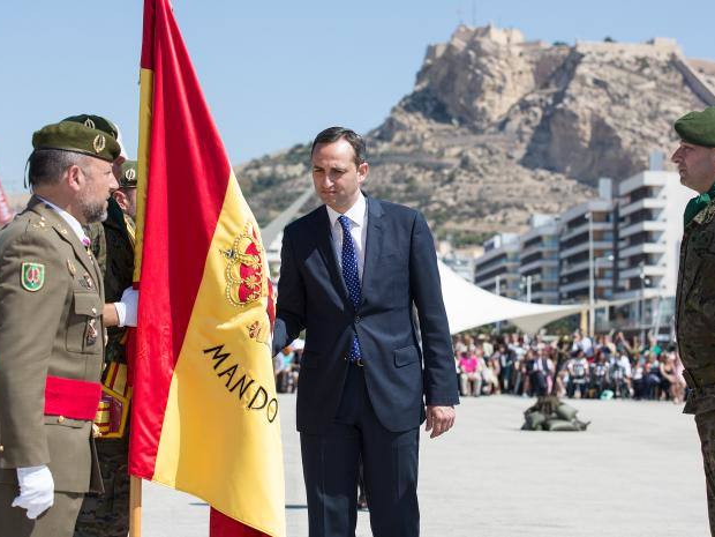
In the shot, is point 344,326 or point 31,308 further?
point 344,326

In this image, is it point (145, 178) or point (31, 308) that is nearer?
point (31, 308)

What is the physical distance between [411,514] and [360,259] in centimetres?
116

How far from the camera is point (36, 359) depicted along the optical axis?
4.02 m

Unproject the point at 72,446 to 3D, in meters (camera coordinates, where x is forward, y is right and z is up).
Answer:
(4.25, -1.00, -0.62)

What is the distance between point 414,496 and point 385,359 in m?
0.61

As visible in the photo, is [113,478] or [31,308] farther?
[113,478]

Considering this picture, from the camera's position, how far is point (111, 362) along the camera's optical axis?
5099 millimetres

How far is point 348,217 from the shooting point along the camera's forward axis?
18.3ft

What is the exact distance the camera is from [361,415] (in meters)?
5.32

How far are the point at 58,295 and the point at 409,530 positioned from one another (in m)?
2.01

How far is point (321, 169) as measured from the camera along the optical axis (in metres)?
5.49

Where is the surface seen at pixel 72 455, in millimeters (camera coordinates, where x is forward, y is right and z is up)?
(4251, -998, -654)

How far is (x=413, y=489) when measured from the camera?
17.6ft

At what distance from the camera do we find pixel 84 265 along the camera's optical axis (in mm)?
4423

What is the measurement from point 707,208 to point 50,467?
2870 millimetres

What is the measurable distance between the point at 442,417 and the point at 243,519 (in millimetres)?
1004

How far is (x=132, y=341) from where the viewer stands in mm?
5114

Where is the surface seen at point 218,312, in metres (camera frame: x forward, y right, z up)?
(5.11, -0.58, -0.18)

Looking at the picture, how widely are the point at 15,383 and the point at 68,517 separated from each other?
0.55 m

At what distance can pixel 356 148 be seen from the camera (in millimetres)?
5547
